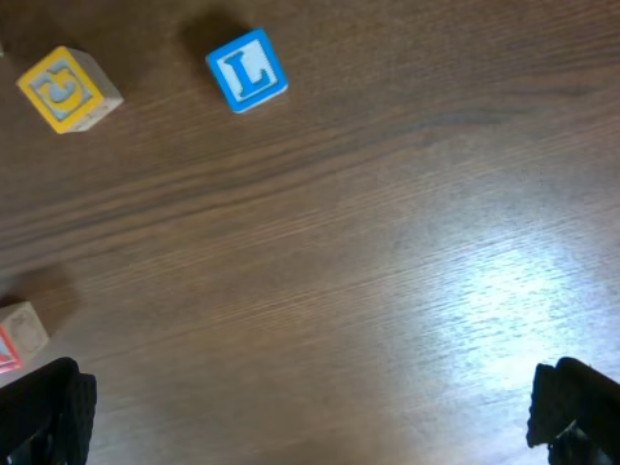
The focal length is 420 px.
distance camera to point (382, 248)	26.9 cm.
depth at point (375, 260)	27.0 cm.
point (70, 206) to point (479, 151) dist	24.9 cm.
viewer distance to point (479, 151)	25.7 cm.
